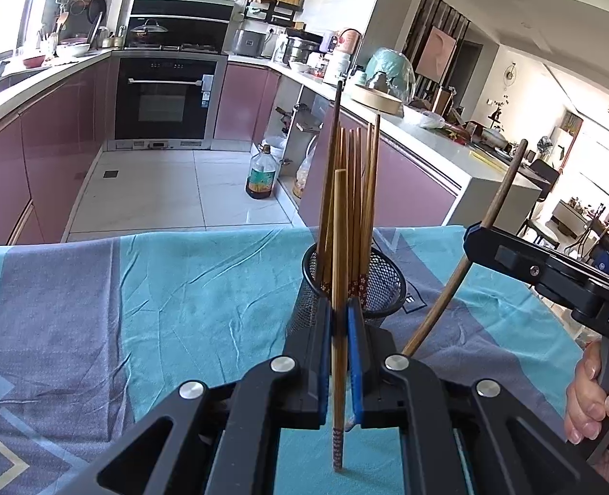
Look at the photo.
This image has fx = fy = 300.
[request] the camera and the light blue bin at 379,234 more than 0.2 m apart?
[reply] No light blue bin in this image
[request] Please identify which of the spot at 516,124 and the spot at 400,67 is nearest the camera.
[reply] spot at 400,67
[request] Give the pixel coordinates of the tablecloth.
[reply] 141,305
